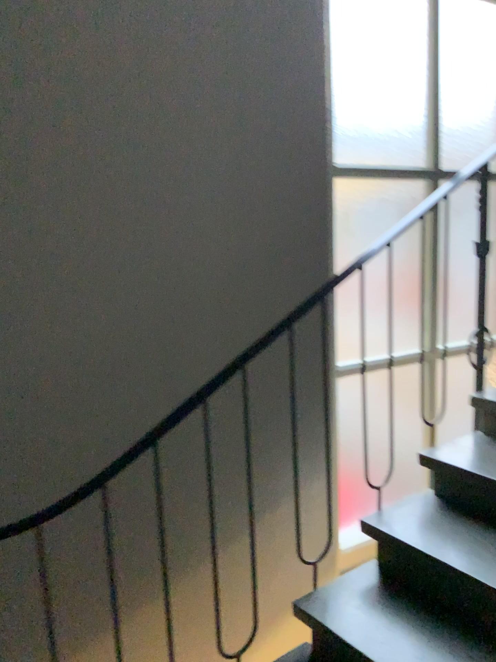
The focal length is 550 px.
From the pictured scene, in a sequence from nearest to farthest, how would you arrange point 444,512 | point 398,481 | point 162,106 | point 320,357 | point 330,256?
1. point 162,106
2. point 444,512
3. point 320,357
4. point 330,256
5. point 398,481

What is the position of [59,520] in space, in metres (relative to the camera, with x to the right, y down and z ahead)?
(-0.56, 0.59, 1.65)

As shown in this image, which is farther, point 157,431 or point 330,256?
point 330,256

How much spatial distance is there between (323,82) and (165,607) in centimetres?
179

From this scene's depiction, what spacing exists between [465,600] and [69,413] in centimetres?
126

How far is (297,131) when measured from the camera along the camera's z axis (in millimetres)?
1959

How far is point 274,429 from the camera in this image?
6.74ft

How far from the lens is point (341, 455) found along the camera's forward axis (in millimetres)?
2576

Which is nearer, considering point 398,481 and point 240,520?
point 240,520

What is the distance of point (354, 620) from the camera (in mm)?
1583

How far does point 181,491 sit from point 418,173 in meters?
1.79

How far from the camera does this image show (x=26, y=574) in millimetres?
1637

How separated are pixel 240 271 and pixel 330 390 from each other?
66 cm

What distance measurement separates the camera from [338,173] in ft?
7.84

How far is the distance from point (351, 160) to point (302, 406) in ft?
3.63

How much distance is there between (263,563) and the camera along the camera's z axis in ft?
6.84

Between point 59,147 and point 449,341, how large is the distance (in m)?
2.09

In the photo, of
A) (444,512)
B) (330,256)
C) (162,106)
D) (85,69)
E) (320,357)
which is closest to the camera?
(85,69)

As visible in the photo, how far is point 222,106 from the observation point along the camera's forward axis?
1793 mm

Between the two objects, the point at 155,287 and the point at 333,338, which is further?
the point at 333,338

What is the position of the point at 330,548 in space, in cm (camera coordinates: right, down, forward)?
(33, 87, 215)

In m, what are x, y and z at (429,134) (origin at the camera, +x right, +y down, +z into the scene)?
(0.86, -0.89, 2.61)

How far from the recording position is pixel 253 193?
1.89m
